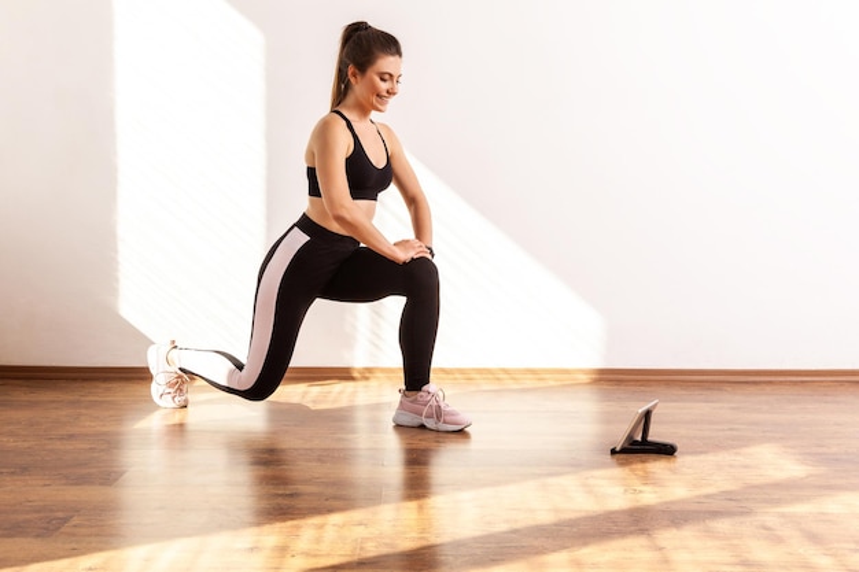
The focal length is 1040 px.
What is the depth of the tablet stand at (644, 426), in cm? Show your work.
Edge pixels: (609, 450), (677, 450)
Real size ≈ 17.7 cm
Size in the image = 677 - 609 = 68 px
Depth = focal length × real size / size in the image = 1040 × 17.7 / 68 = 270.7 cm
